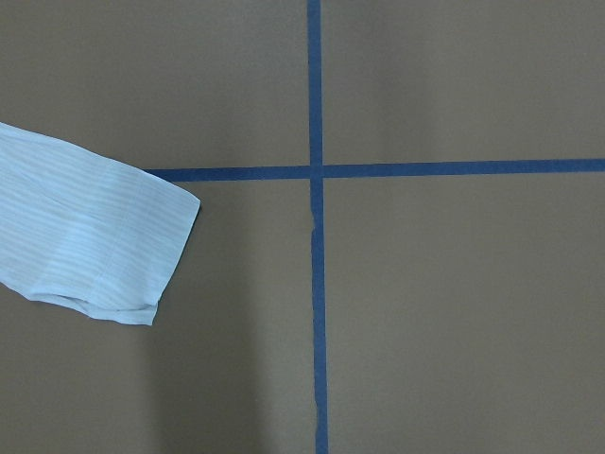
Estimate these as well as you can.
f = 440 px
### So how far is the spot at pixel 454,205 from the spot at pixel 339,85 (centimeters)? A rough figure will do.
About 13 centimeters.

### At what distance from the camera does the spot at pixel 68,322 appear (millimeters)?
About 349 millimeters.

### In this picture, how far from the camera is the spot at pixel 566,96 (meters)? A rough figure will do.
0.33 meters.

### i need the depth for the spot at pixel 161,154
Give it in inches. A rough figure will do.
Depth: 13 inches.

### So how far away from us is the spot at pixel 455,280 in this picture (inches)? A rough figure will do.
That's 14 inches.

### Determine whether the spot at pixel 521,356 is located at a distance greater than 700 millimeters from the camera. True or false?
false

